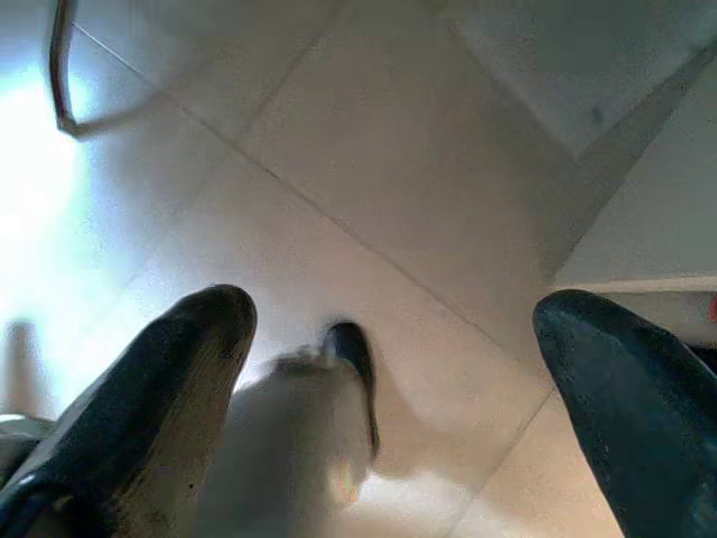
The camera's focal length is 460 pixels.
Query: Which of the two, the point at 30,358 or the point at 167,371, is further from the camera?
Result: The point at 30,358 is further away.
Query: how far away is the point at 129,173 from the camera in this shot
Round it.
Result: 66 cm, roughly.
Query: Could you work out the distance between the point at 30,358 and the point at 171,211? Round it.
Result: About 30 cm apart.
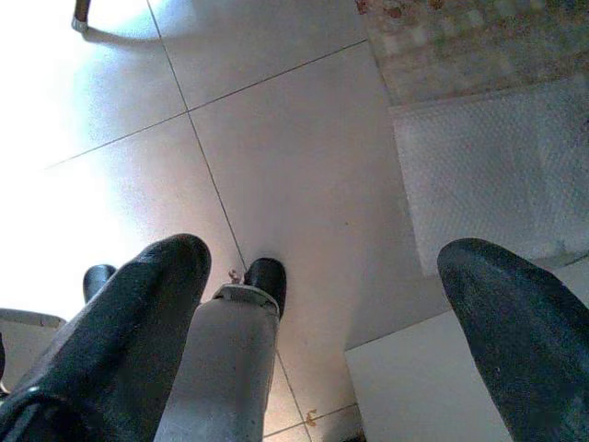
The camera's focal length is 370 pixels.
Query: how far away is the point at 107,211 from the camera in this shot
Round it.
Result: 65 cm, roughly.
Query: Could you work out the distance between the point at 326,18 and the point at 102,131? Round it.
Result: About 44 cm apart.
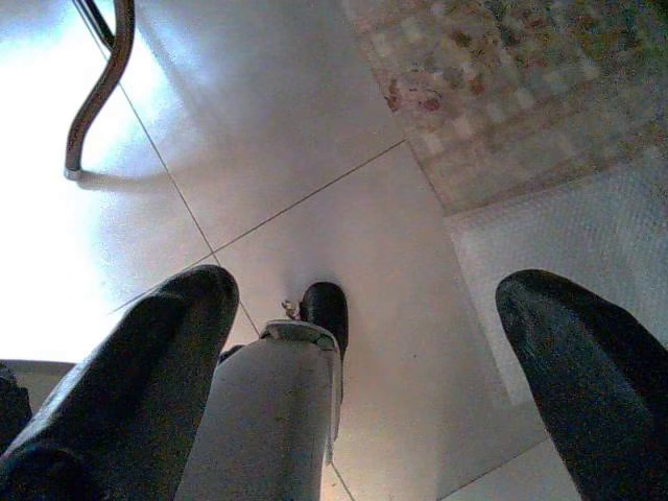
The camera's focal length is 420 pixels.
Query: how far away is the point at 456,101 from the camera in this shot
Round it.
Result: 64 cm, roughly.
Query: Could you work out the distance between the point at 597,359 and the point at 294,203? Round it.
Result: About 58 cm apart.
